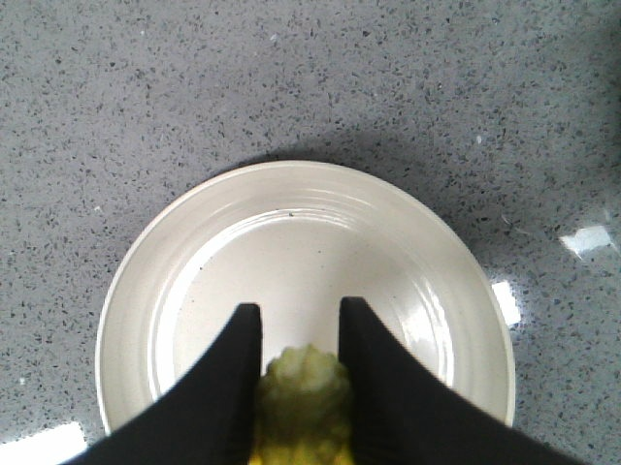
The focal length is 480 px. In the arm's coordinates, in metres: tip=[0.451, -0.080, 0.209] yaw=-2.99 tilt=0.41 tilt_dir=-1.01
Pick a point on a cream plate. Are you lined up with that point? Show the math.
Cream plate: pixel (285, 236)
Where the gripper would land: (299, 332)
Error right in the image ≈ -0.027 m
Error up in the image ≈ 0.017 m
Image right, in the arm's axes = (cos(yaw), sin(yaw)) = (cos(-2.99), sin(-2.99)) = (-0.989, -0.151)
Image up, in the arm's axes = (-sin(yaw), cos(yaw)) = (0.151, -0.989)
Move = error right × image right + error up × image up = -0.027 × (-0.989, -0.151) + 0.017 × (0.151, -0.989) = (0.029, -0.013) m
New position = tip + move = (0.451, -0.080) + (0.029, -0.013) = (0.480, -0.093) m
Length of the move = √(0.029² + (-0.013)²) = 0.032 m
Lined up (within 0.02 m)? 0.032 ≥ 0.02, so no
